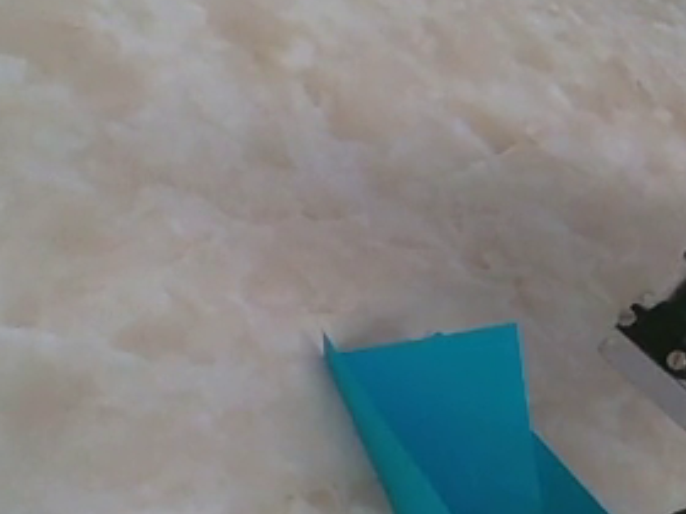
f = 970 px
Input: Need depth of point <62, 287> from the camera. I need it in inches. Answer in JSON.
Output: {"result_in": 12.4}
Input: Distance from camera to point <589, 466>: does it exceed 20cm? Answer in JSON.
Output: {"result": true}
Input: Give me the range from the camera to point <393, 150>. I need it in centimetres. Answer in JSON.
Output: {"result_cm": 43.1}
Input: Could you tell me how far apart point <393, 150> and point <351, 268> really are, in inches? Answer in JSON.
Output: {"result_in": 3.0}
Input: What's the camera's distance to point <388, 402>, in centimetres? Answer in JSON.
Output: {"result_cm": 32.4}
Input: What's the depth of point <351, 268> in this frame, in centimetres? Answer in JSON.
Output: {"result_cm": 37.8}
